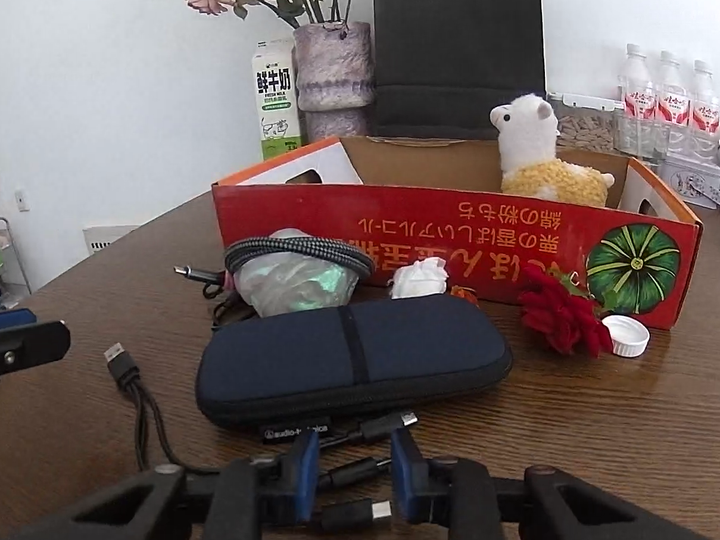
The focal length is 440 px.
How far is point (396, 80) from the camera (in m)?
0.582
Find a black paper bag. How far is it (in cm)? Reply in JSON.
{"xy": [458, 33], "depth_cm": 51.4}
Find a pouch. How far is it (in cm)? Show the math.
Pixel: (375, 355)
Edges: (196, 383), (503, 337)
Span in the image = sqrt((503 - 196)^2 + (383 - 337)^2) = 310 px
Physical span ≈ 13.9 cm
Distance = focal length * physical span / span in the image = 440 * 13.9 / 310 = 19.7 cm
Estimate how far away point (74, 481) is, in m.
0.169
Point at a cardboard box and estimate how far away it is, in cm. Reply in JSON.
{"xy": [405, 199], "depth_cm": 25.4}
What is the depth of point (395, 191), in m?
0.253
